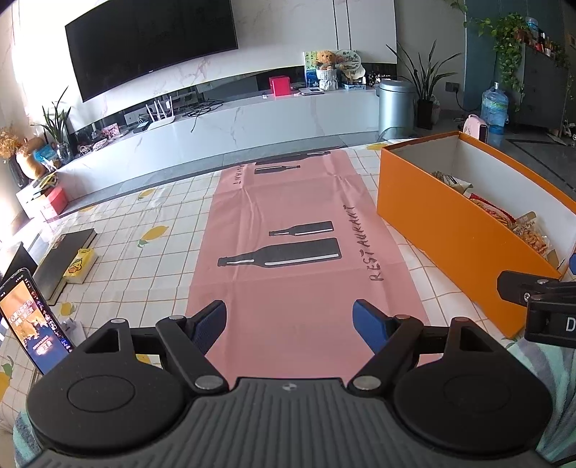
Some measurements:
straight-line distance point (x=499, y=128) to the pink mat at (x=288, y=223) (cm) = 246
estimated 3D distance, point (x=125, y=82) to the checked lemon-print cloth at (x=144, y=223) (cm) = 158
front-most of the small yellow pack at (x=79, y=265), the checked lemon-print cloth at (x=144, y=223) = small yellow pack
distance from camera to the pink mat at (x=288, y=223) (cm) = 42
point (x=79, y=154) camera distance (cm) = 153
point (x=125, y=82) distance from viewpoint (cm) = 133
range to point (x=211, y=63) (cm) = 147
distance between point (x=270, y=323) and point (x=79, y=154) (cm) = 218
